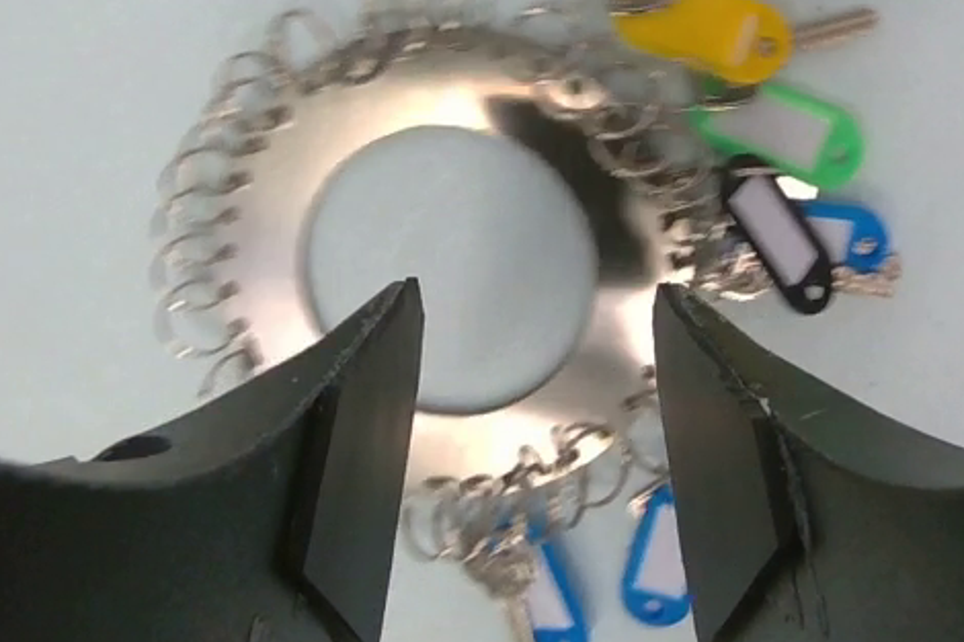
2 inches forward along the gripper axis — would that still leave it short of the yellow tag near (727, 35)? Write 1 for yes and 0 for no. 1
hmm, the yellow tag near (727, 35)... left of my hand or right? Tell me briefly. Right, as far as I can tell.
Which way is the blue tag near (653, 589), left or right of the gripper jaws? Tell me briefly. I'd say right.
Distance of the blue tag near (653, 589) from the lens? Report lengths in inches. Tell me briefly. About 9.8 inches from the camera.
